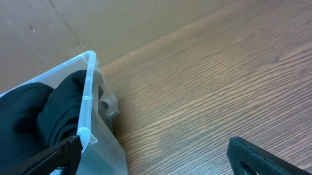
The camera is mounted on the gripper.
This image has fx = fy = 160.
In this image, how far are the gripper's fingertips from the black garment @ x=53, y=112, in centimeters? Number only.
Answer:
18
